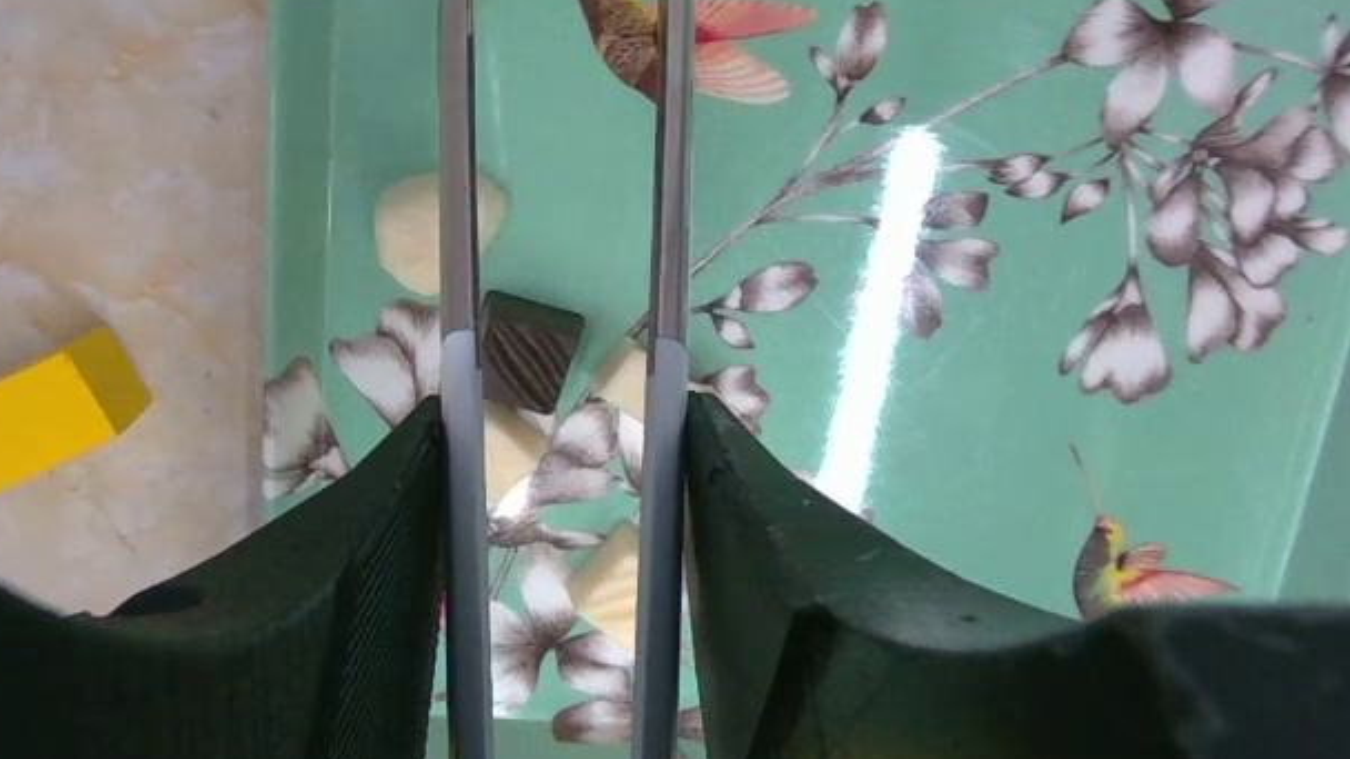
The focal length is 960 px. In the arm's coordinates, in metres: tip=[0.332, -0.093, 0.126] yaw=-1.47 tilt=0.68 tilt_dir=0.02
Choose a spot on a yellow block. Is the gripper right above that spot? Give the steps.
Yellow block: at (52, 409)
Spot straight below the gripper: (543, 291)
Gap right in the picture ~ -0.121 m
Gap up in the picture ~ -0.025 m
Picture right, in the arm's axes = (cos(yaw), sin(yaw)) = (cos(-1.47), sin(-1.47)) = (0.101, -0.995)
Picture up, in the arm's axes = (-sin(yaw), cos(yaw)) = (0.995, 0.101)
Move = gap right * picture right + gap up * picture up = -0.121 * (0.101, -0.995) + (-0.025) * (0.995, 0.101) = (-0.037, 0.118) m
Goal = tip + move = (0.332, -0.093) + (-0.037, 0.118) = (0.295, 0.025) m
Distance to move = sqrt((-0.037)**2 + 0.118**2) = 0.124 m
Lined up (within 0.02 m)? 0.124 >= 0.02, so no
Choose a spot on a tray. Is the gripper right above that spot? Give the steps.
Tray: at (1097, 143)
Spot straight below the gripper: (543, 291)
Gap right in the picture ~ 0.144 m
Gap up in the picture ~ 0.039 m
Picture right, in the arm's axes = (cos(yaw), sin(yaw)) = (cos(-1.47), sin(-1.47)) = (0.101, -0.995)
Picture up, in the arm's axes = (-sin(yaw), cos(yaw)) = (0.995, 0.101)
Move = gap right * picture right + gap up * picture up = 0.144 * (0.101, -0.995) + 0.039 * (0.995, 0.101) = (0.053, -0.139) m
Goal = tip + move = (0.332, -0.093) + (0.053, -0.139) = (0.385, -0.232) m
Distance to move = sqrt(0.053**2 + (-0.139)**2) = 0.149 m
Lined up (within 0.02 m)? 0.149 >= 0.02, so no
